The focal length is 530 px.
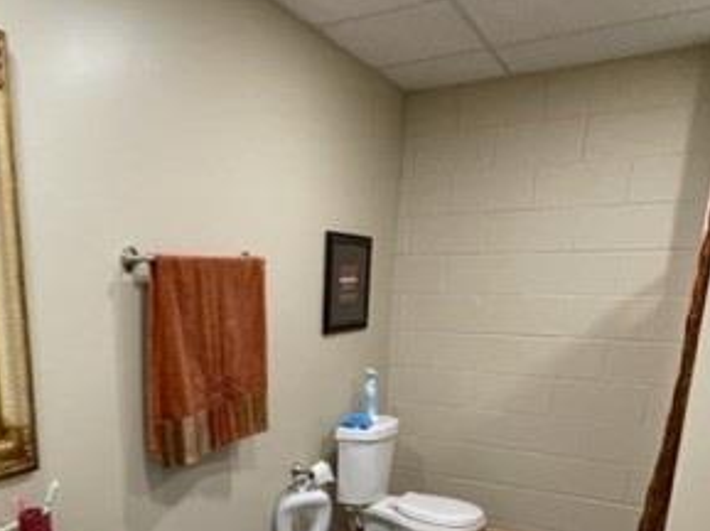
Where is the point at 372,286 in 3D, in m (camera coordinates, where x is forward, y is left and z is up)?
(2.70, -0.13, -0.10)

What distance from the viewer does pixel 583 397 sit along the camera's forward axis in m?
2.32

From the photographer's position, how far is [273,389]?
7.00 feet

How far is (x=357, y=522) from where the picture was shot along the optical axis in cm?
256

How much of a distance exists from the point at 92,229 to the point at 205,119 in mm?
516

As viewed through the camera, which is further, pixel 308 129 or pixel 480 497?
pixel 480 497

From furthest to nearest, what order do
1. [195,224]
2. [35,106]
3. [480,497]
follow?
[480,497] > [195,224] > [35,106]

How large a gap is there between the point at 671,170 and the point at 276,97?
1682mm

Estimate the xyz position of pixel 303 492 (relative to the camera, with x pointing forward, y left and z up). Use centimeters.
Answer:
(218, 16, -90)

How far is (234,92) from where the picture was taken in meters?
1.90

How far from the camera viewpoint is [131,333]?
1.63 meters

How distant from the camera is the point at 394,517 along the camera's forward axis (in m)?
2.25

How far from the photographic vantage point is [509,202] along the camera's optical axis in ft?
8.22

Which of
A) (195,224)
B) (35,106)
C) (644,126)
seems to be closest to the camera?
(35,106)

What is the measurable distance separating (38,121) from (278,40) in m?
0.95

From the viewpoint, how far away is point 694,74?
2.03 meters

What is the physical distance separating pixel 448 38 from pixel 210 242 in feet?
4.15

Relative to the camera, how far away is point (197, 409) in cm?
171

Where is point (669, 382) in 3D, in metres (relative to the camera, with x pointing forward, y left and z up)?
(2.13, -1.41, -0.51)

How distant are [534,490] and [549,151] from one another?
164 cm

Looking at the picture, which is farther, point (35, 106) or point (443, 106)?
point (443, 106)

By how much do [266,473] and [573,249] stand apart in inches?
63.7

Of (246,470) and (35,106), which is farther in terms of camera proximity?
(246,470)
